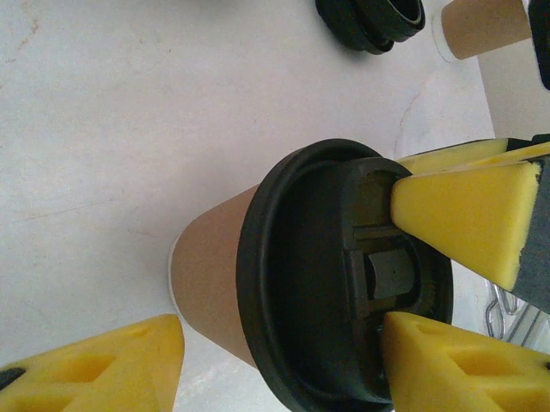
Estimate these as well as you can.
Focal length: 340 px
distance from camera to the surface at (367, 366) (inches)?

Close to 3.3in.

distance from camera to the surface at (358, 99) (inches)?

Close to 11.0in.

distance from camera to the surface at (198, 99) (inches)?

Close to 7.2in.

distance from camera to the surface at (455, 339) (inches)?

Close to 2.9in.

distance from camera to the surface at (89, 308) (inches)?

Close to 5.4in.

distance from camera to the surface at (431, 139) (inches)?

Close to 14.1in.

